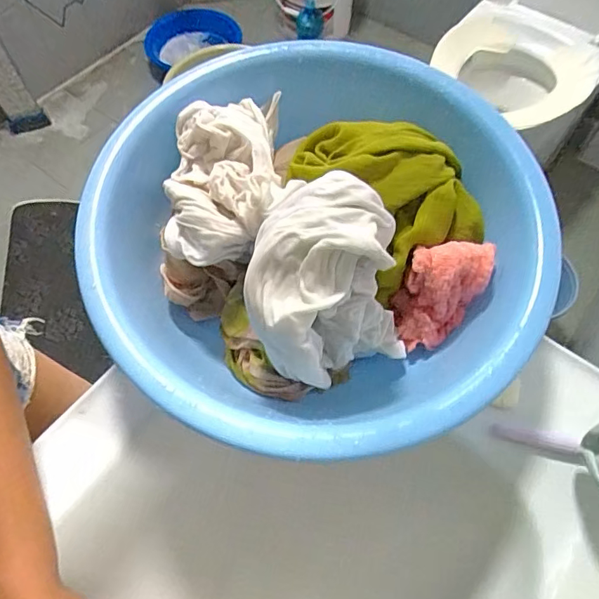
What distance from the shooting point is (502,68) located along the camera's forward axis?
1.098 metres

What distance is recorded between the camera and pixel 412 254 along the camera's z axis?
0.357m

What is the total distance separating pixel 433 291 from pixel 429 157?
102 mm

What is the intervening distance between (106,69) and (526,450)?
1.639 m

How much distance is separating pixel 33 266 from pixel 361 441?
1.214m

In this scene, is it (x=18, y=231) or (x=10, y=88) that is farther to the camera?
(x=10, y=88)

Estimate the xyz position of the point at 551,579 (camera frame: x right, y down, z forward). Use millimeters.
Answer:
(182, 201, 343)

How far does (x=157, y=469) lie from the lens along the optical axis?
1.375 ft

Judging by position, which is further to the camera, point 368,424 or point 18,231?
point 18,231

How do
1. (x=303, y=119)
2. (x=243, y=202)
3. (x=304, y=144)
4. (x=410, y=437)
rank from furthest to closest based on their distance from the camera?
(x=303, y=119), (x=304, y=144), (x=243, y=202), (x=410, y=437)

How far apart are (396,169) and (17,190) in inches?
58.78

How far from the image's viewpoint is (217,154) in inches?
14.47

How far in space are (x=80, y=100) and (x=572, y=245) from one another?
5.139 feet

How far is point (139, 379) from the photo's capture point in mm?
303

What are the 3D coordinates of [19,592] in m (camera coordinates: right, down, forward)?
(-0.178, 0.187, 0.302)

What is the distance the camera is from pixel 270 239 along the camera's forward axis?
303 mm

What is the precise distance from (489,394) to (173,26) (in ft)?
5.291

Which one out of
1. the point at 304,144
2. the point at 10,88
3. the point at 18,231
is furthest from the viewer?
the point at 10,88

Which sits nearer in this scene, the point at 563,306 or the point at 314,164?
the point at 314,164

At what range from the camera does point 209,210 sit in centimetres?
34.7

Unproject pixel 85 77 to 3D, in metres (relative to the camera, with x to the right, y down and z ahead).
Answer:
(-0.670, -0.698, 1.494)

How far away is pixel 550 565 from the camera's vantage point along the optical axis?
0.346 meters

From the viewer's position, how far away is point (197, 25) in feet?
4.917
